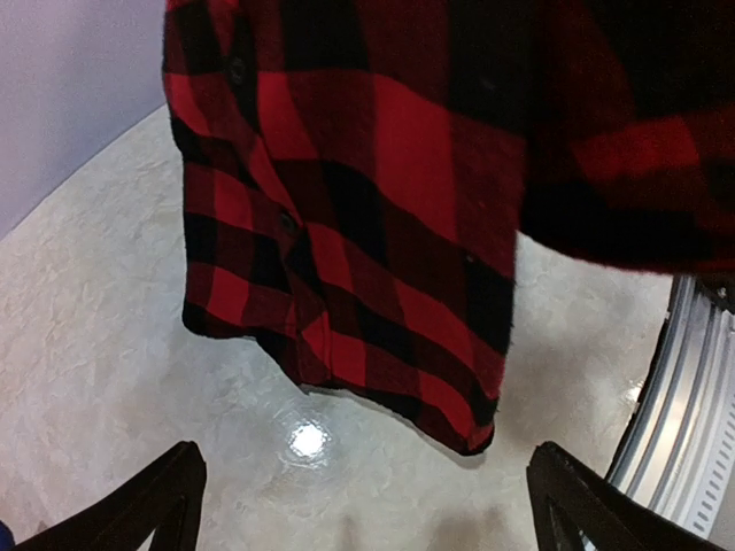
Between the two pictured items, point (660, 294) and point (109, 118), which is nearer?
point (660, 294)

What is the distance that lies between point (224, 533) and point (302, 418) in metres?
0.111

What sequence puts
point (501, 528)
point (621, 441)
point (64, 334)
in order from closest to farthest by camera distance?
1. point (501, 528)
2. point (621, 441)
3. point (64, 334)

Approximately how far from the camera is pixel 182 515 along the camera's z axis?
7.9 centimetres

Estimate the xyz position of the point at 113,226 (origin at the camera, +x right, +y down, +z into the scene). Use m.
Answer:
(-0.289, -0.049, 0.385)

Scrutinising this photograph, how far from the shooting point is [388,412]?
0.284 metres

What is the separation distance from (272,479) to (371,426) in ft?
0.280

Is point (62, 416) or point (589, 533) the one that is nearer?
point (589, 533)

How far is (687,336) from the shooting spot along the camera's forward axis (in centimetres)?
30.4

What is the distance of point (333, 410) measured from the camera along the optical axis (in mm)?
286

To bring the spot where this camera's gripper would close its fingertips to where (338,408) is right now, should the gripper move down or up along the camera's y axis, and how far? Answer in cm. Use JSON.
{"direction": "down", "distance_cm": 5.4}

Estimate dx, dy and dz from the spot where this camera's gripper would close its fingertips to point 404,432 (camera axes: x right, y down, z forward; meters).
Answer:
(0.030, 0.070, 0.183)

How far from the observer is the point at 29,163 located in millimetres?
391

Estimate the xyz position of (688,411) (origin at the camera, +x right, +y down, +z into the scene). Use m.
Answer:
(0.304, 0.134, 0.264)

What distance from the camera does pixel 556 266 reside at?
35.0 cm

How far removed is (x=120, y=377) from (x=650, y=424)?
476 mm

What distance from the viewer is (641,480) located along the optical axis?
9.40 inches

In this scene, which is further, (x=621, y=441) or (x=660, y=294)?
(x=660, y=294)

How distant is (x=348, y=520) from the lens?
0.791 feet

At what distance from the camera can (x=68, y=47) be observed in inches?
13.75

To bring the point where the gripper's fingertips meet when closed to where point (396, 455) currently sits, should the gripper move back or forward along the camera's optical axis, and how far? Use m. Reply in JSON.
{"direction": "forward", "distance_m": 0.174}

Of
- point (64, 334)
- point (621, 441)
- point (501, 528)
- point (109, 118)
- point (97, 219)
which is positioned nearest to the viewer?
point (501, 528)

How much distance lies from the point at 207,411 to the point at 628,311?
0.394 m

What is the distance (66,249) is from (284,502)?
37.3 cm

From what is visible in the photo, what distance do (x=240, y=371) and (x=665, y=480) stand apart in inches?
15.00

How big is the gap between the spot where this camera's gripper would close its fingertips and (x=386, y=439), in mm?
196

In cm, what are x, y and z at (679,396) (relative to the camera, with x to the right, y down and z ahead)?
(29.6, 12.0, 27.3)
